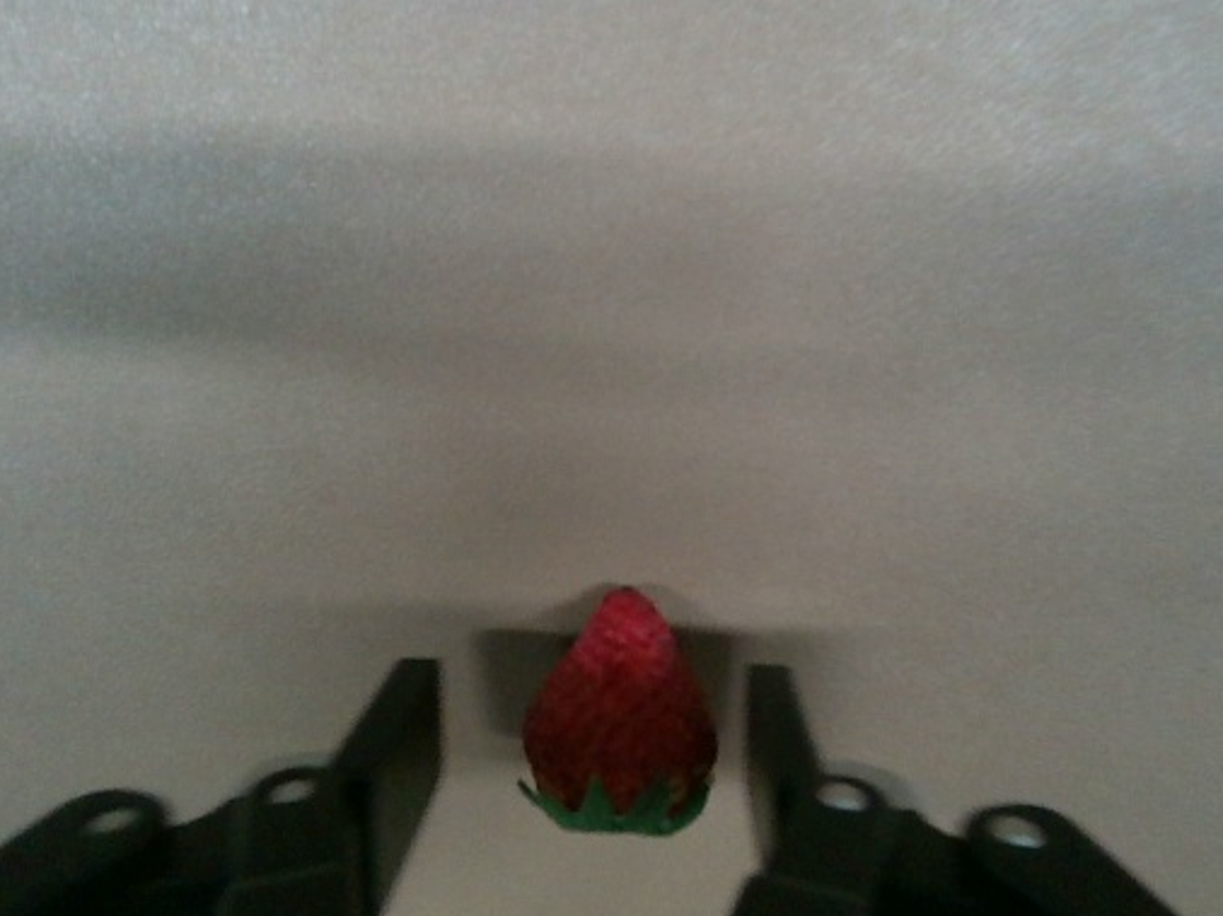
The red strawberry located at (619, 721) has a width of 29mm.
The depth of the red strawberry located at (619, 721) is 143mm.
